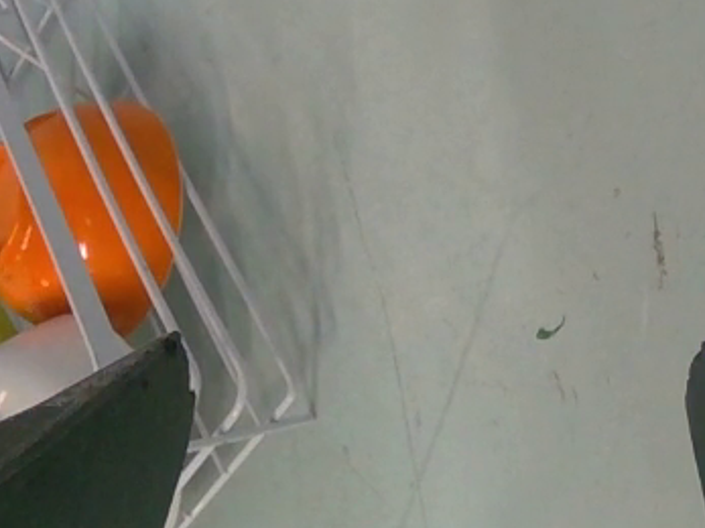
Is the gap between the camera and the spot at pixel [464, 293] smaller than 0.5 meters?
Yes.

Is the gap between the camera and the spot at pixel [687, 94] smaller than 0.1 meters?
No.

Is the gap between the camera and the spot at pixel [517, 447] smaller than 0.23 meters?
No.

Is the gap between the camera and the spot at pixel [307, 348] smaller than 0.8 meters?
Yes.

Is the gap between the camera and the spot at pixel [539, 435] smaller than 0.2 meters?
No.

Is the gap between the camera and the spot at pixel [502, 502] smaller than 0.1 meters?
No.

